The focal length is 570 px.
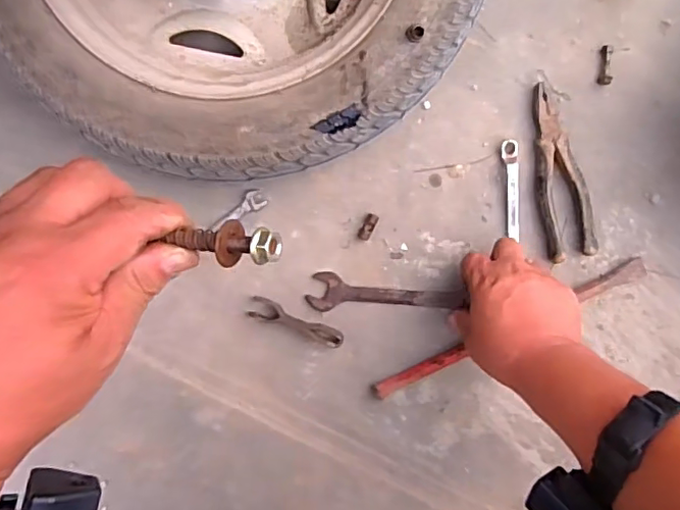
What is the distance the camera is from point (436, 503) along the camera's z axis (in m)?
0.554

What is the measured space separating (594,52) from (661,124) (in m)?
0.096

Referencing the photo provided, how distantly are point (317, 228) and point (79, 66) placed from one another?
24.0 centimetres

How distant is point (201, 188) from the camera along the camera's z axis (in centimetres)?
53.7

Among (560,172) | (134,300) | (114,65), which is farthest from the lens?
(560,172)

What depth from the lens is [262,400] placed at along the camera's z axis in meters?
0.555

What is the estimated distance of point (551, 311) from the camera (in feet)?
1.463

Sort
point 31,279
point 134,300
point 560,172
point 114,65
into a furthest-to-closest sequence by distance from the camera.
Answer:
point 560,172 → point 114,65 → point 134,300 → point 31,279

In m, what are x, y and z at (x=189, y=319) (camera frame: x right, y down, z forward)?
(-0.140, 0.059, 0.549)

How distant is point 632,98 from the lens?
538 mm

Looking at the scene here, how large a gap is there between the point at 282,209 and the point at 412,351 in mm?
181

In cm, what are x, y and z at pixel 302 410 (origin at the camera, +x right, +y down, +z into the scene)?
(-3.5, 14.6, 55.5)

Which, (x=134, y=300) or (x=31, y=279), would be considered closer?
(x=31, y=279)

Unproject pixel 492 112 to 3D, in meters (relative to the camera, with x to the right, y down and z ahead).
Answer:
(0.147, -0.137, 0.538)

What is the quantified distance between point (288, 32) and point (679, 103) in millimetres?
383

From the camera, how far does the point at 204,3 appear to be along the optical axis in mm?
500

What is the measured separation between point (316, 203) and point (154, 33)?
0.675 feet

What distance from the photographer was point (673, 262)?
54.4cm

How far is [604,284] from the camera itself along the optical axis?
1.737 feet

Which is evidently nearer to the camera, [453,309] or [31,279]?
[31,279]

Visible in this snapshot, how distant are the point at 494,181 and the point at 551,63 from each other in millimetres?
127

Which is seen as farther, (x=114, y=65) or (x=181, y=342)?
(x=181, y=342)

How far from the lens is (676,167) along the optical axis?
54.2 cm
